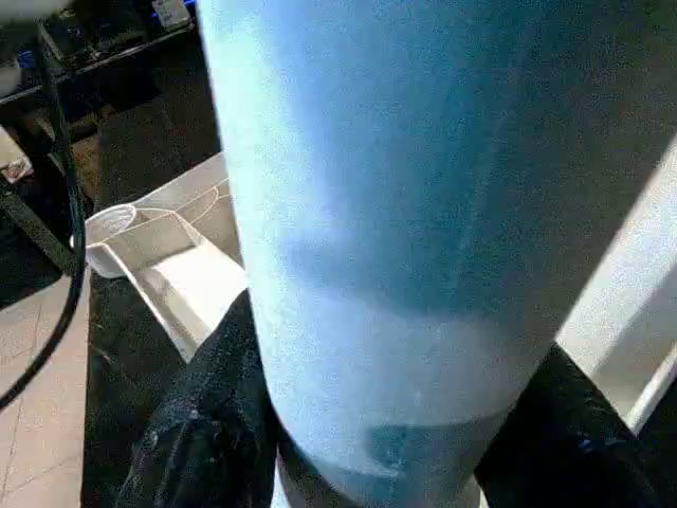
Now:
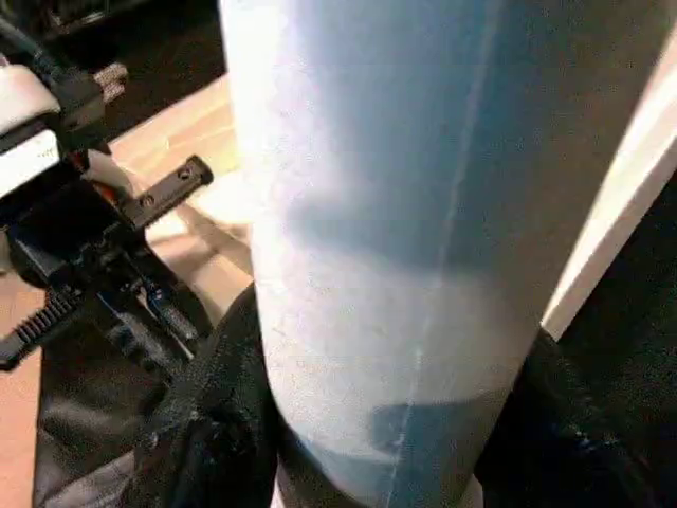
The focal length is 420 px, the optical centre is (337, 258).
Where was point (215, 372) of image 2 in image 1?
on the gripper
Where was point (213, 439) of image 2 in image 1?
on the gripper
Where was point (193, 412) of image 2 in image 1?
on the gripper
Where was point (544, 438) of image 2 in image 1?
on the gripper
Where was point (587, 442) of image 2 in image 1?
on the gripper
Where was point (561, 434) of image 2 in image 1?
on the gripper
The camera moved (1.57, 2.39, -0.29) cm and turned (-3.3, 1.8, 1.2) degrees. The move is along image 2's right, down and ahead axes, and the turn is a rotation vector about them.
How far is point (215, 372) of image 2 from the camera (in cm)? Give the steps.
In image 1: it moves with the camera, so can't triangulate
Depth by eye ≈ 7.4 cm
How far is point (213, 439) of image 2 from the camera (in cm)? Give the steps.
In image 1: it moves with the camera, so can't triangulate
Depth by eye ≈ 6.4 cm
